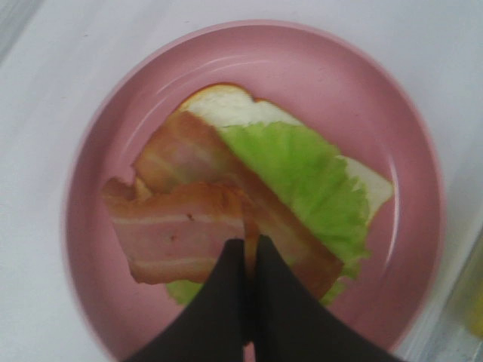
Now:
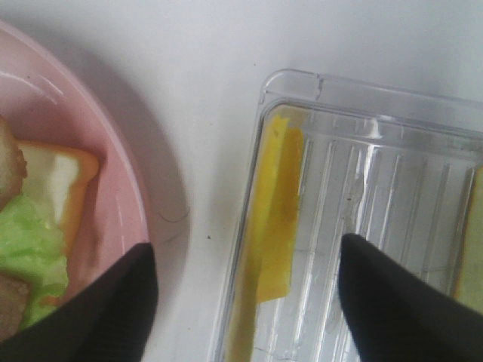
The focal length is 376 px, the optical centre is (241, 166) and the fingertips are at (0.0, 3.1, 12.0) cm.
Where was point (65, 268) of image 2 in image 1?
[360, 259]
